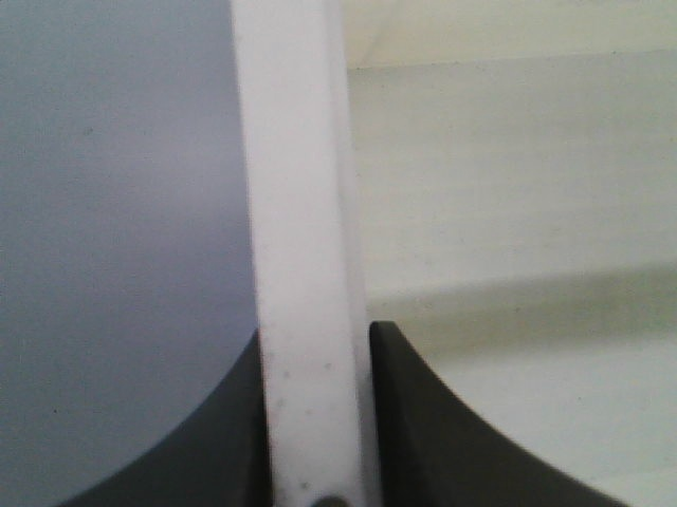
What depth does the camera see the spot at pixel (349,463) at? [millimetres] ~85 mm.
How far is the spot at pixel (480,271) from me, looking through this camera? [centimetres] ~30.2 cm.
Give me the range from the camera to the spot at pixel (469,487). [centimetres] ~6.2 cm.
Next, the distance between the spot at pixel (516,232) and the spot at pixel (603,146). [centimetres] ~7.5 cm.
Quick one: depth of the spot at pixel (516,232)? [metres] ~0.306 m.
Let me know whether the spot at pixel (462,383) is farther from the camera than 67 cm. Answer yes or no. No.
